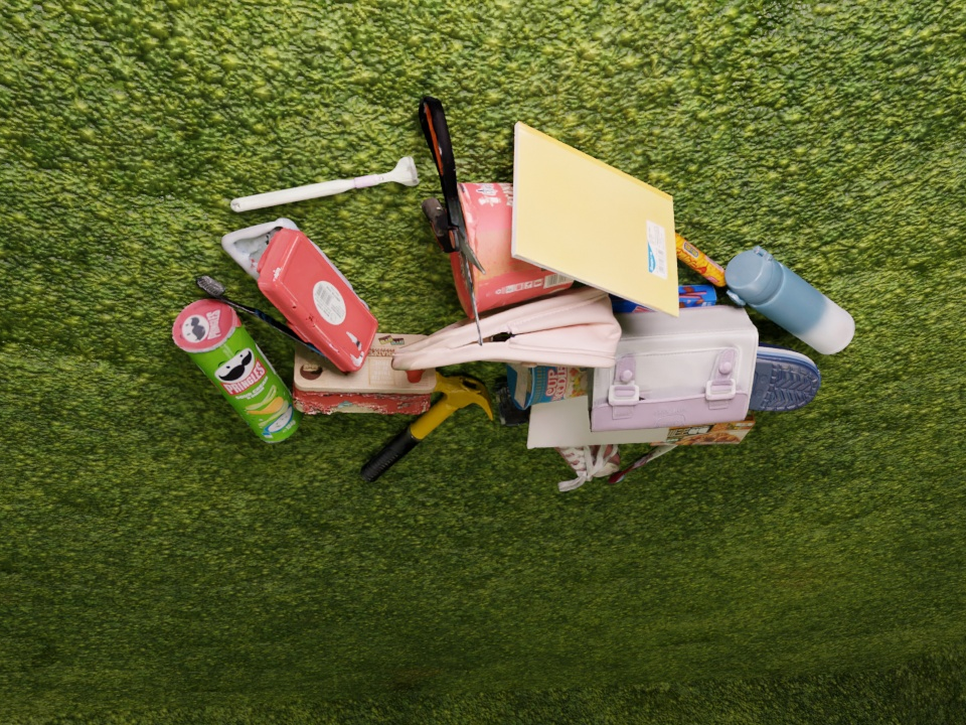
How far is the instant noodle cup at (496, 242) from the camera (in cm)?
92.8
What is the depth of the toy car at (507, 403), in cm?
129.9
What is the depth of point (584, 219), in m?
0.897
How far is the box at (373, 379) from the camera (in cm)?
114.2
